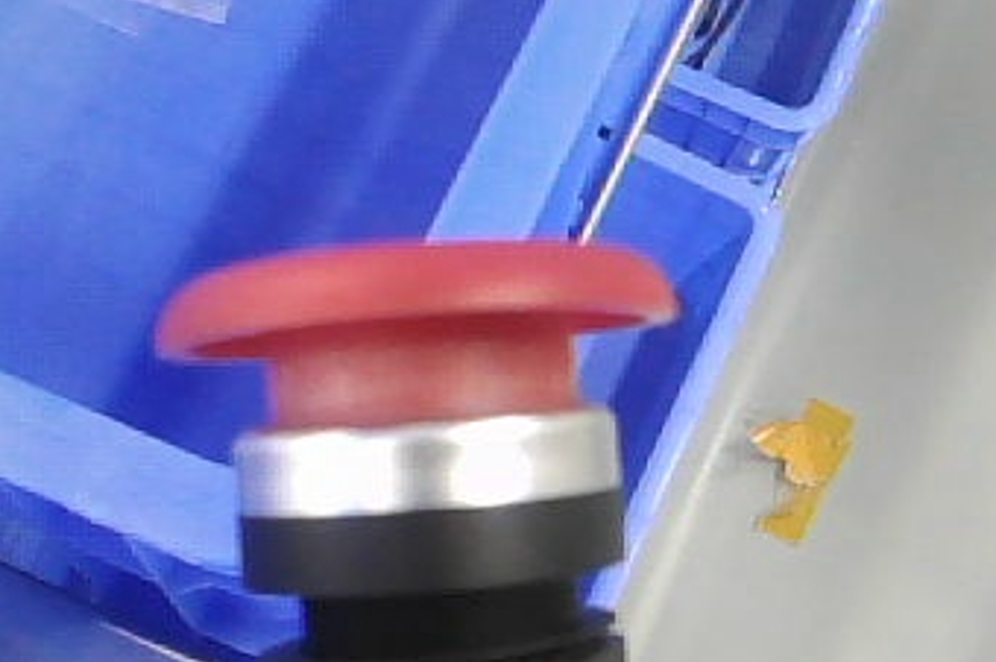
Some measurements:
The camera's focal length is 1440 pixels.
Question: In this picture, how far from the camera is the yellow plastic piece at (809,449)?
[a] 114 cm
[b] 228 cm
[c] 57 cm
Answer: a

